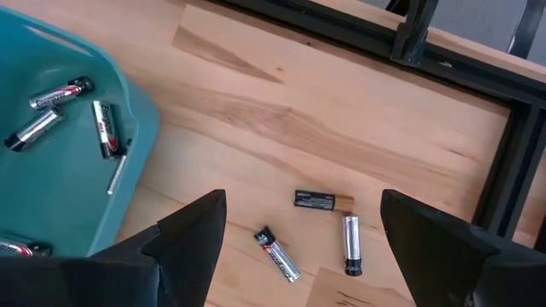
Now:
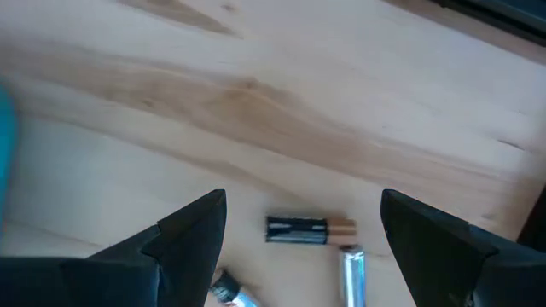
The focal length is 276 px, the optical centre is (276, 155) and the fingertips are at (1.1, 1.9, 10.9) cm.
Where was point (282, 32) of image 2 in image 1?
[308, 82]
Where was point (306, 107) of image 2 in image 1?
[322, 124]
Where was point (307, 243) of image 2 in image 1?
[321, 208]
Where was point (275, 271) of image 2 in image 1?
[300, 226]
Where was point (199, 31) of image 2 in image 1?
[262, 81]
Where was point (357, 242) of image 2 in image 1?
[354, 211]
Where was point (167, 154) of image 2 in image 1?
[238, 149]
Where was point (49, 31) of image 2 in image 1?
[183, 78]
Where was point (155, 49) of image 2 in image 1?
[237, 89]
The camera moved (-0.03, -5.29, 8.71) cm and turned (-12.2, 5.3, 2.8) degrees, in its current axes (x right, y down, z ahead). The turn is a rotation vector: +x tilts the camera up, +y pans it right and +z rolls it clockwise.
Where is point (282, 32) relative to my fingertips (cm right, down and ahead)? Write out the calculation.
Match in image 1: (308, 82)
Lens distortion: small
With the camera's turn undone = (308, 82) rotated by (12.2, -5.3, -2.8) degrees = (278, 14)
Shift in y = 14 - 32 = -18 px
Pixels from centre = 14 - 155 = -141 px
Depth = (focal length × move down - pixels from centre × move ahead) / shift = (276 × (-5.29) - (-141) × 8.71) / (-18) = (-1460.04 - (-1228.11)) / (-18) = -231.93 / (-18) = 12.9 cm
Right of the camera = (x - centre x) × depth / focal length = (282 - 276) × 12.9 / 276 = 0.3 cm
Down from the camera = (y - centre y) × depth / focal length = (32 - 155) × 12.9 / 276 = -5.7 cm
From the fingertips = (right, down, depth) - fingertips = (0.3, -5.7, 12.9) - (1.1, 1.9, 10.9) = (-0.8, -7.6, 2.0) cm
Between the fingers? no
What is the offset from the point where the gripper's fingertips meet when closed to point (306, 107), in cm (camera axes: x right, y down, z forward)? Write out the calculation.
Match in image 1: (322, 124)
Lens distortion: small
With the camera's turn undone = (322, 124) rotated by (12.2, -5.3, -2.8) degrees = (295, 61)
Shift in y = 61 - 107 = -46 px
Pixels from centre = 61 - 155 = -94 px
Depth = (focal length × move down - pixels from centre × move ahead) / shift = (276 × (-5.29) - (-94) × 8.71) / (-46) = (-1460.04 - (-818.74)) / (-46) = -641.3 / (-46) = 13.9 cm
Right of the camera = (x - centre x) × depth / focal length = (306 - 276) × 13.9 / 276 = 1.5 cm
Down from the camera = (y - centre y) × depth / focal length = (107 - 155) × 13.9 / 276 = -2.4 cm
From the fingertips = (right, down, depth) - fingertips = (1.5, -2.4, 13.9) - (1.1, 1.9, 10.9) = (0.4, -4.3, 3.0) cm
Between the fingers? no
